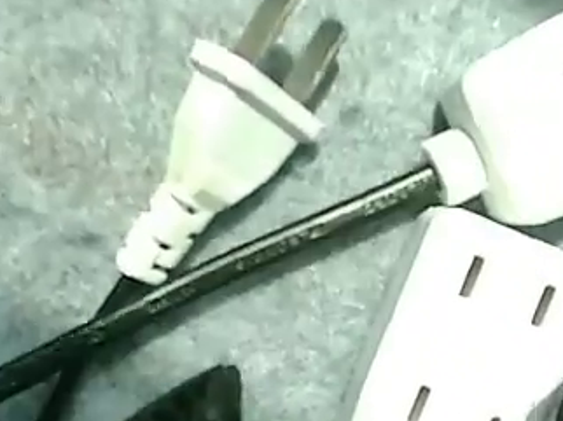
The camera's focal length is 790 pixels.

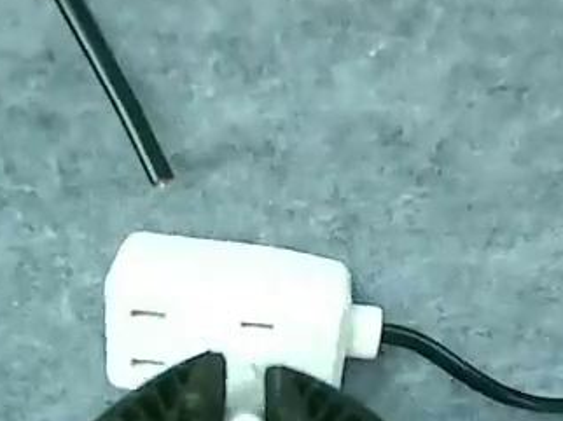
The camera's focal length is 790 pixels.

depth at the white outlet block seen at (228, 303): 16 centimetres
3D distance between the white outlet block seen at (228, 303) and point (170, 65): 5 centimetres
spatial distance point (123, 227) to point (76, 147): 2 centimetres
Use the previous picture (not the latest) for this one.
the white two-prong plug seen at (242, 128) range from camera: 13 centimetres
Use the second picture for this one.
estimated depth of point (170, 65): 16 centimetres
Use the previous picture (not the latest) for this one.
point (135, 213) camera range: 14 centimetres
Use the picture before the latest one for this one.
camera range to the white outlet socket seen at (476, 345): 12 centimetres
